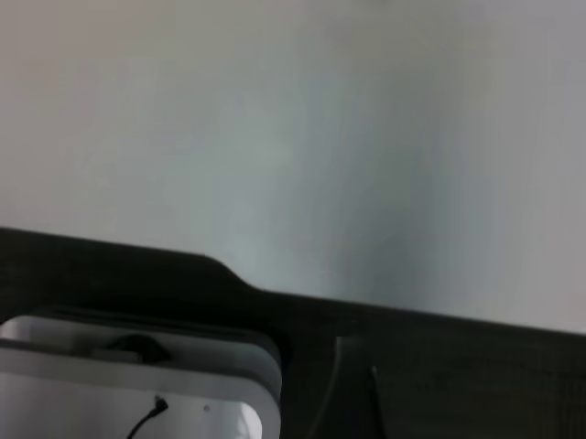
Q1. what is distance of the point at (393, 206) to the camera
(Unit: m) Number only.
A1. 0.494

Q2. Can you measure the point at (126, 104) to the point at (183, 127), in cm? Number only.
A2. 5.3

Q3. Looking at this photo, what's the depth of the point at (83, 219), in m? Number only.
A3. 0.494

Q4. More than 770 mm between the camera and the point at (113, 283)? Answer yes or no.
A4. yes

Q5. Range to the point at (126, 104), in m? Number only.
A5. 0.488

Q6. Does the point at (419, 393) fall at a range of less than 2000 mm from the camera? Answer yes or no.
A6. yes

